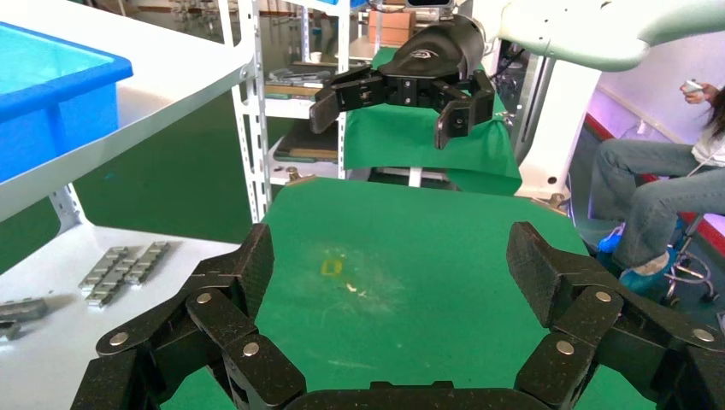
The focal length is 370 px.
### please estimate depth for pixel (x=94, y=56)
13.0 inches

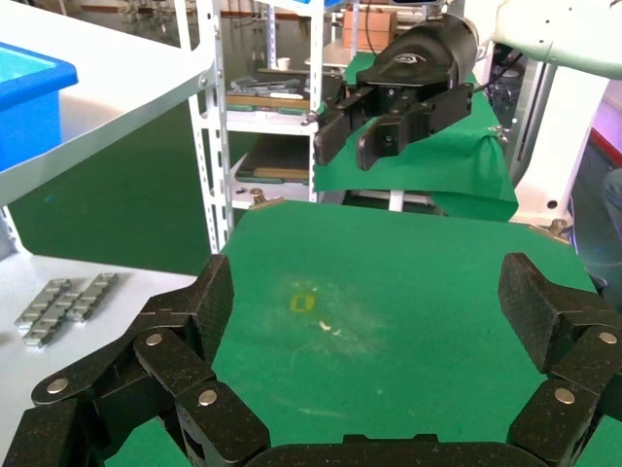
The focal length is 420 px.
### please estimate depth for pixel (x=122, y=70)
21.6 inches

